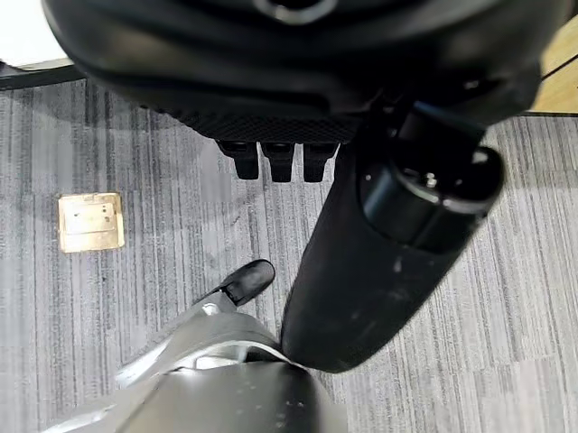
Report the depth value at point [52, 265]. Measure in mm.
541 millimetres
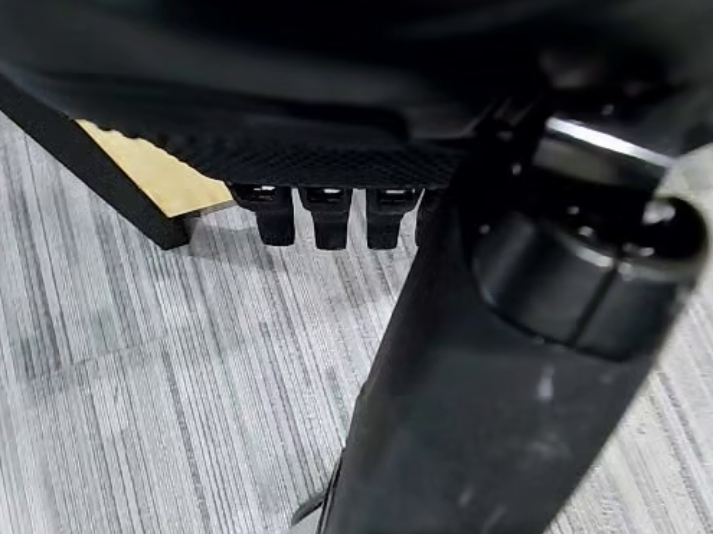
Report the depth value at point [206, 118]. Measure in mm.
63 millimetres
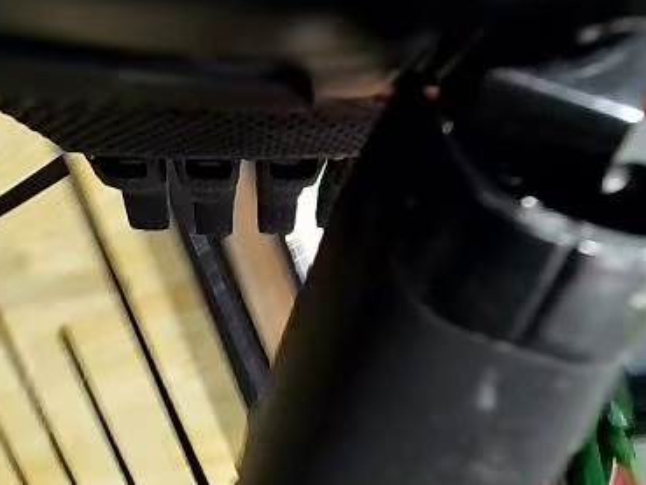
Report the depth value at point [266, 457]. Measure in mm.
70 millimetres
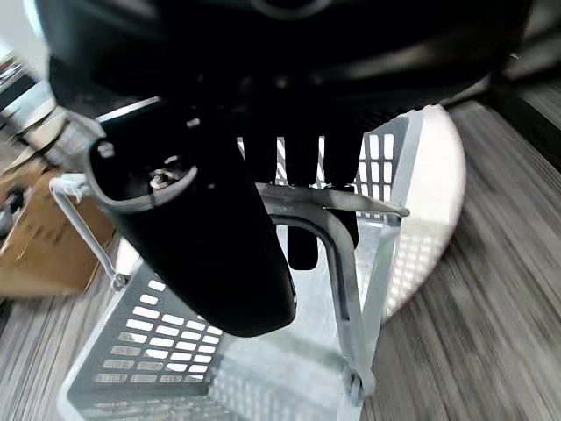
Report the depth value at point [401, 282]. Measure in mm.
357 millimetres
